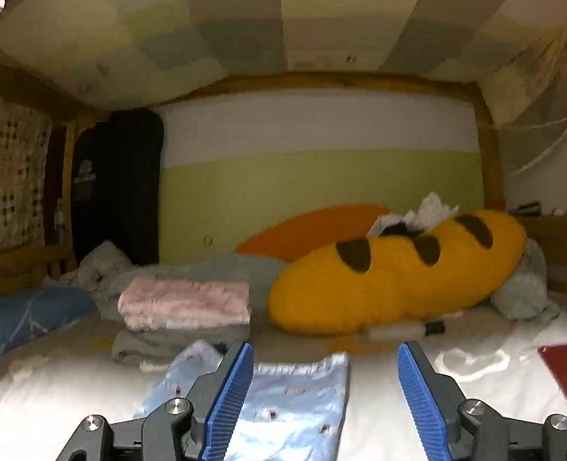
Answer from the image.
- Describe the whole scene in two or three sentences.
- A two-fingered gripper with blue pads reaches over a bed covered in a white sheet. Light-blue printed fabric lies between the fingers, with folded pink and grey cloth and a long yellow-orange cushion with dark stripes further back. Behind them are a wall in pale green and white, a tall black case and a patchwork-like cloth hanging overhead.
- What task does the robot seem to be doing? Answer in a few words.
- Folding or picking up clothing
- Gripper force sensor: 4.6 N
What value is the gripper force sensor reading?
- The gripper force sensor reads 4.6 N.
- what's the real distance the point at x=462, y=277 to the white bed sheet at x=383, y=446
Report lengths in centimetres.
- 50.8 cm
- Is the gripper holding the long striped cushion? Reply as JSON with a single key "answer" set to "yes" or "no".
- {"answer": "no"}
